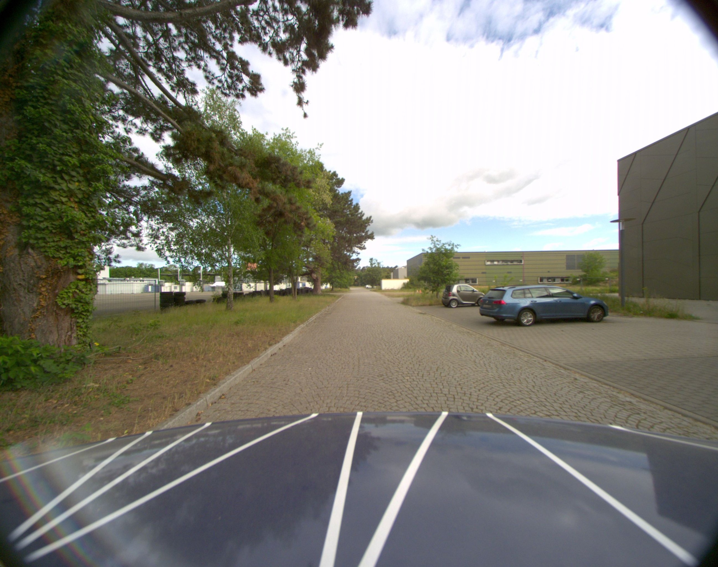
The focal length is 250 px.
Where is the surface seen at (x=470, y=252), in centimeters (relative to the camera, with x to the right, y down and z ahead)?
(3141, -958, 7199)

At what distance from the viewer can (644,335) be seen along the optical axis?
7361 millimetres

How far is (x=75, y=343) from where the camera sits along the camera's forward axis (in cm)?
364

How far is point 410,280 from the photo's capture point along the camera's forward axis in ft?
192

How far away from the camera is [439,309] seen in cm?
1645

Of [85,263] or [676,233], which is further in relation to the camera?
[676,233]

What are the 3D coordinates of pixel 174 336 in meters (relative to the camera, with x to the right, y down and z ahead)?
(-4.98, 1.35, 6.76)

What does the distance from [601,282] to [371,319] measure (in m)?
66.0

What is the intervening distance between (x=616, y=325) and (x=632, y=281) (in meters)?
12.9

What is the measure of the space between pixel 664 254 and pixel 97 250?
25.5 m

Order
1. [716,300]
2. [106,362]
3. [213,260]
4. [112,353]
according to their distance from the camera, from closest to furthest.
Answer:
[106,362] < [112,353] < [213,260] < [716,300]

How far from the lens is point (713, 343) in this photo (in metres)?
6.29

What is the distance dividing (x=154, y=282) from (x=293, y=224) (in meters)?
12.6

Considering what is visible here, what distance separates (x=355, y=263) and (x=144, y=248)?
99.9ft

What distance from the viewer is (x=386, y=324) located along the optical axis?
34.5ft

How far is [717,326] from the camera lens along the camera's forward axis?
808 cm

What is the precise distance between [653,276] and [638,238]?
2.70m

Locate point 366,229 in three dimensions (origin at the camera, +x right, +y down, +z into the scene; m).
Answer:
(0.61, -5.77, 25.82)

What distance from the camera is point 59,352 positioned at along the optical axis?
11.4 feet

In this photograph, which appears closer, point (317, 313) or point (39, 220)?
point (39, 220)

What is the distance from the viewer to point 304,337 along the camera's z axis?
8800mm

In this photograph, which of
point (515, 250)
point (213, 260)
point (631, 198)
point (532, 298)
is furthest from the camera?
point (515, 250)

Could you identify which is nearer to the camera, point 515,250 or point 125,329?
point 125,329
